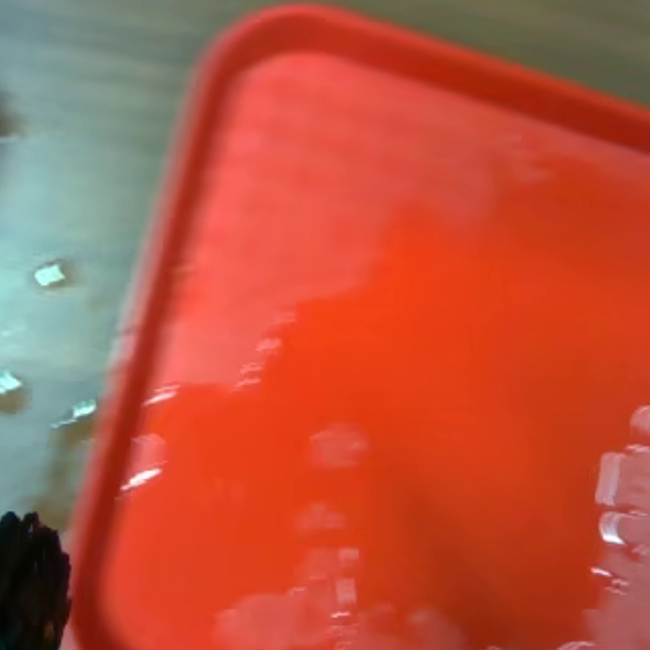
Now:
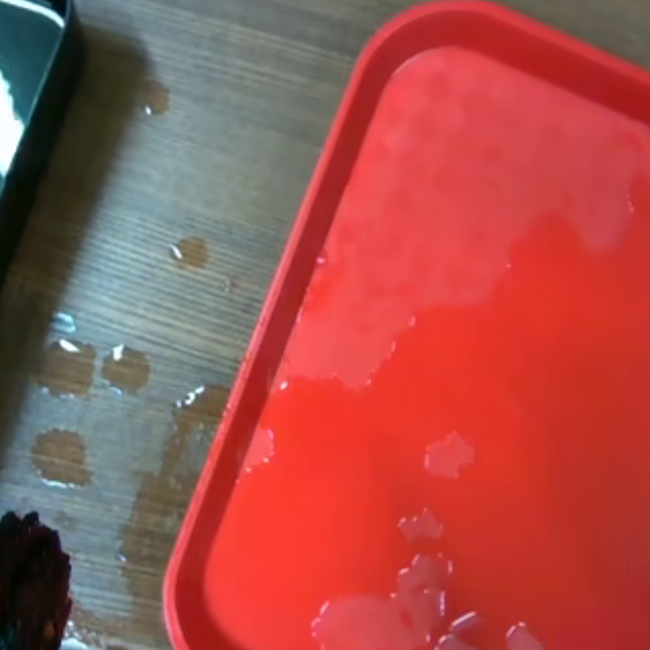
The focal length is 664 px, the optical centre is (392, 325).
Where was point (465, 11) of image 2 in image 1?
[301, 15]
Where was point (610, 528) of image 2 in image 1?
[504, 499]
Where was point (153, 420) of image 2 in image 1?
[36, 443]
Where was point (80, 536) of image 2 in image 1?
out of view
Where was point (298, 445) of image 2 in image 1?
[183, 451]
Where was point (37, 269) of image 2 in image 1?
out of view
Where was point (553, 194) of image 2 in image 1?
[410, 181]
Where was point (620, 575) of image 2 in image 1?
[520, 543]
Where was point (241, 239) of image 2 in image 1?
[109, 257]
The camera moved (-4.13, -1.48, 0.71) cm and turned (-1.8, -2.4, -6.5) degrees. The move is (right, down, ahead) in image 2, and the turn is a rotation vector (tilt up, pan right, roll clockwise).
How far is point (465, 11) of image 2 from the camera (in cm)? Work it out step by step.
Match in image 1: (301, 15)
Lens distortion: small
Corrected for the turn = (301, 15) rotated by (1.8, 2.4, 6.5) degrees = (365, -16)
Disparity in x = 365 - 465 = -100 px
Pixels from centre = 365 - 392 = -27 px
Depth = (focal length · move right - pixels from centre · move ahead) / disparity = (664 · (-4.13) - (-27) · 0.71) / (-100) = (-2742.32 - (-19.17)) / (-100) = -2723.15 / (-100) = 27.2 cm
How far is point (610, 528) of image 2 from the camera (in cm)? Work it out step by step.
Match in image 1: (504, 499)
Lens distortion: small
Corrected for the turn = (504, 499) rotated by (1.8, 2.4, 6.5) degrees = (512, 491)
Disparity in x = 512 - 610 = -98 px
Pixels from centre = 512 - 392 = 120 px
Depth = (focal length · move right - pixels from centre · move ahead) / disparity = (664 · (-4.13) - 120 · 0.71) / (-98) = (-2742.32 - 85.2) / (-98) = -2827.52 / (-98) = 28.9 cm
